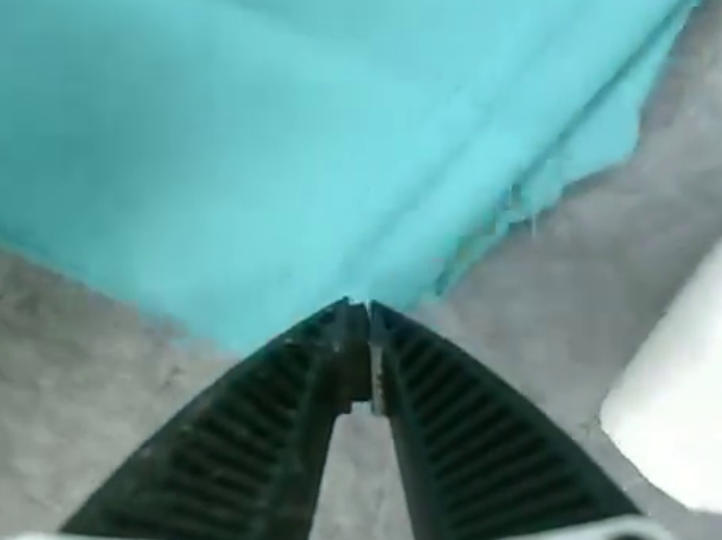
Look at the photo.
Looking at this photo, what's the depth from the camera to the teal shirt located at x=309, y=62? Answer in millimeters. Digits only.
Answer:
138
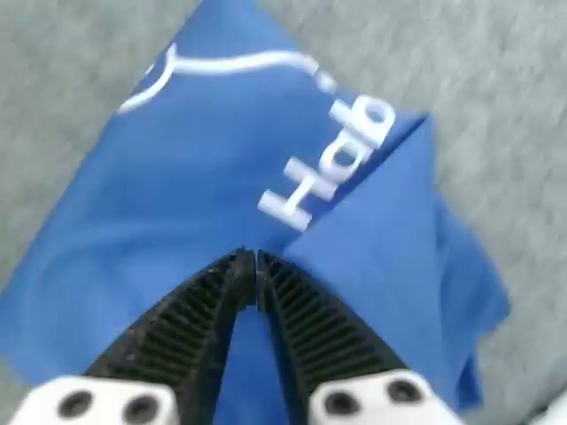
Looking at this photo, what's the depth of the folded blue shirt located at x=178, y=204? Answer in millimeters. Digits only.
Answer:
144
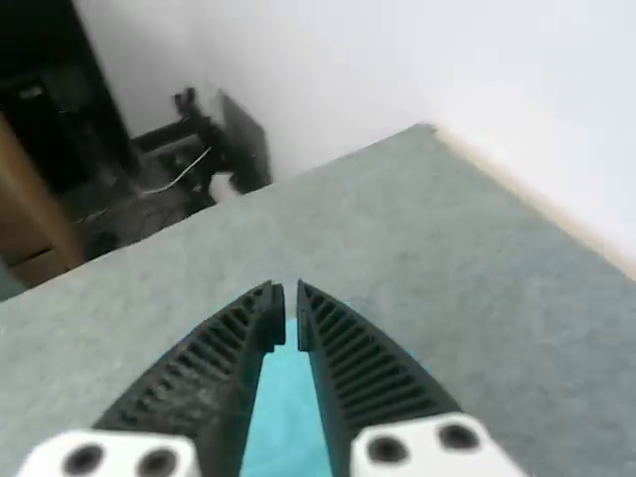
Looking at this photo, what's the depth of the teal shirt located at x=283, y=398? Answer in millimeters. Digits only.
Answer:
347
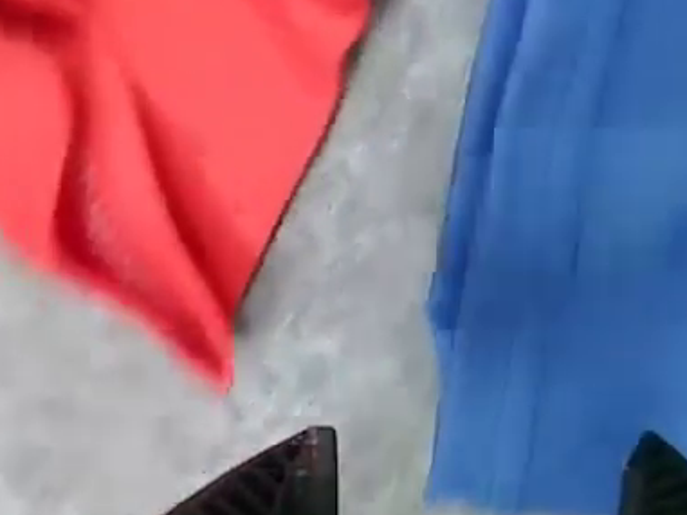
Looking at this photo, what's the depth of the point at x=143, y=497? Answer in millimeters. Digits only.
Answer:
185
